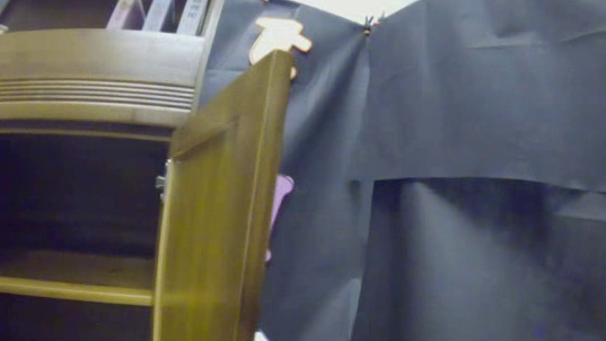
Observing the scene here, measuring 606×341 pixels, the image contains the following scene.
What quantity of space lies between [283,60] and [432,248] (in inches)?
27.92

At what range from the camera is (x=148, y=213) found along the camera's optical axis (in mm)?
685

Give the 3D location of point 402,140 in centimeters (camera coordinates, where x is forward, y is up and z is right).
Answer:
(96.4, 10.2, 26.7)

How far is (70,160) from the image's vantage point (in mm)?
635

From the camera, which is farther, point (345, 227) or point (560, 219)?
point (345, 227)

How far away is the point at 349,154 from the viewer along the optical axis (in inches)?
47.87

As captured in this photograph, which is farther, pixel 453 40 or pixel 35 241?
pixel 453 40

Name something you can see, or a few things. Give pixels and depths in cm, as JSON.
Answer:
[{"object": "cabinet", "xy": [37, 88], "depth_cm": 35.1}]

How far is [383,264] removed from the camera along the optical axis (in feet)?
3.271

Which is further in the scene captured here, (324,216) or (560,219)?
(324,216)

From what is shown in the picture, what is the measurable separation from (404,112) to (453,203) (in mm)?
362

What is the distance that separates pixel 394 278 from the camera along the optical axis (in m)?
0.893

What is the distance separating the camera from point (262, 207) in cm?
15.2

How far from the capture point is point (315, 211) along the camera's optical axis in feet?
3.746

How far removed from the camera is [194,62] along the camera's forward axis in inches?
17.19

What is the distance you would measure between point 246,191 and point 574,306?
22.82 inches

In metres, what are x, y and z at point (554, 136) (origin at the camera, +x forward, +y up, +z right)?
(0.538, 0.106, 0.445)

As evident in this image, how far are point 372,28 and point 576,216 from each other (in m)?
1.116
